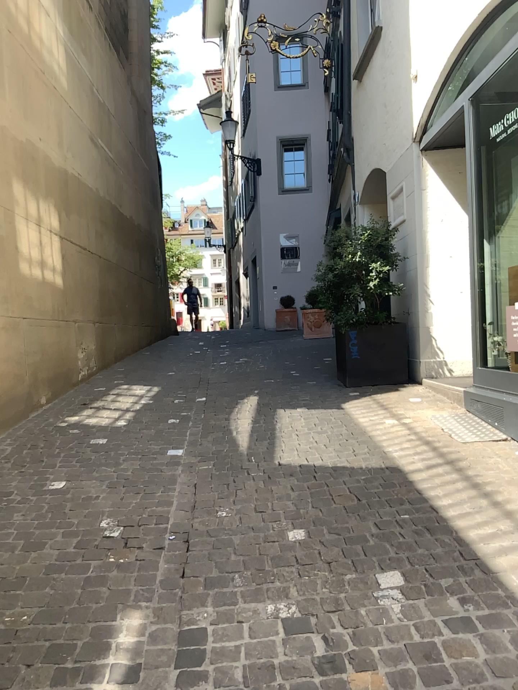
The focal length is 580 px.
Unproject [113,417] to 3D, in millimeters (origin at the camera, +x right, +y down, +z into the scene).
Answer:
(-1237, 631, 4867)

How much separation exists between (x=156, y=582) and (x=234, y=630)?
18.5 inches

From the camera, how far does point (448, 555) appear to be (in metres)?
2.36

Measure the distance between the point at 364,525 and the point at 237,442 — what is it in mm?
1573

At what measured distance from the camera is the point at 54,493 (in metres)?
3.20

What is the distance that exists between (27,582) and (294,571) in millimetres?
1073

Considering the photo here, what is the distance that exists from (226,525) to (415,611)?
1.05 meters

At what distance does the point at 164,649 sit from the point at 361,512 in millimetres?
1232

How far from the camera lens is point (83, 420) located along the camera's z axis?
4785 mm

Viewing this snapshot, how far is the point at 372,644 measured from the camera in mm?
1875

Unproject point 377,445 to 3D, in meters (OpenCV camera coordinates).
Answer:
(0.77, 0.67, 3.80)

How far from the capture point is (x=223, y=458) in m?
3.77

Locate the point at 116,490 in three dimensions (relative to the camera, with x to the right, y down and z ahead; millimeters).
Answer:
(-809, 830, 3242)

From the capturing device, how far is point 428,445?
3730 mm

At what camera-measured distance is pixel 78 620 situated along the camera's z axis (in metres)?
2.08

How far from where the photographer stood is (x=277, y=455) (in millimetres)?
3734

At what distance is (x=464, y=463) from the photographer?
337 centimetres
